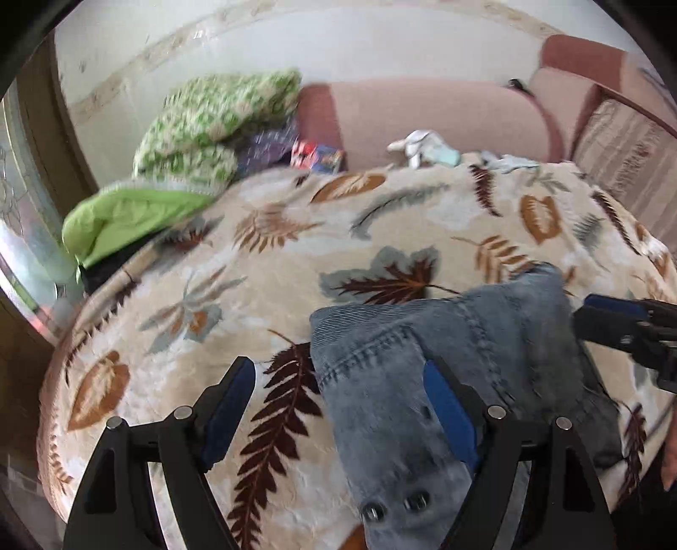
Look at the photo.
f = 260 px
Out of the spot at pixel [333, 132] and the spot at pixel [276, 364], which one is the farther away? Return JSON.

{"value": "spot at pixel [333, 132]"}

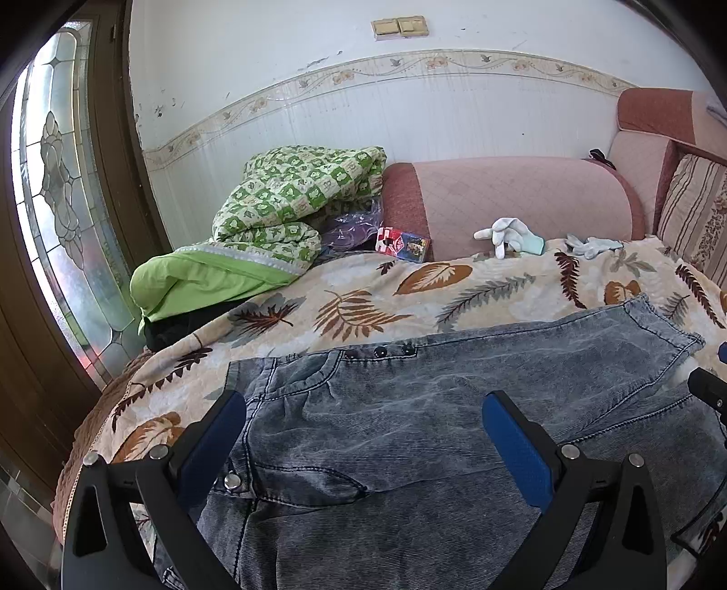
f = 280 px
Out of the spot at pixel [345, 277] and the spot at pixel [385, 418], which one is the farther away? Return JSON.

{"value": "spot at pixel [345, 277]"}

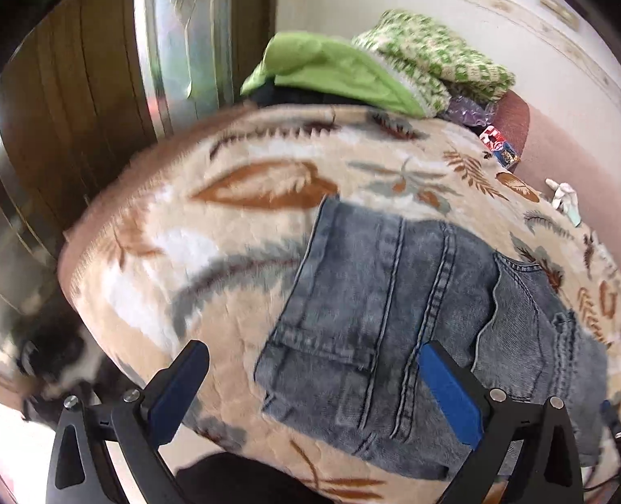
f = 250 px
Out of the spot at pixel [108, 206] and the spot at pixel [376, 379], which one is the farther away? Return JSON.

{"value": "spot at pixel [108, 206]"}

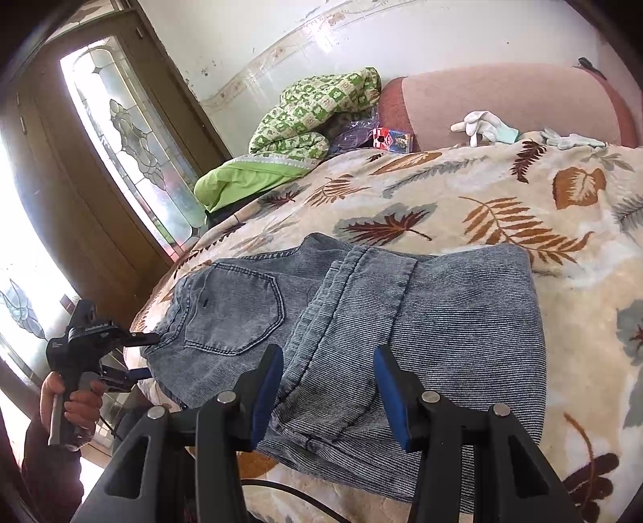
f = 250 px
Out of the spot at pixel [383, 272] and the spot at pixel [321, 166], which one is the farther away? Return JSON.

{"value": "spot at pixel [321, 166]"}

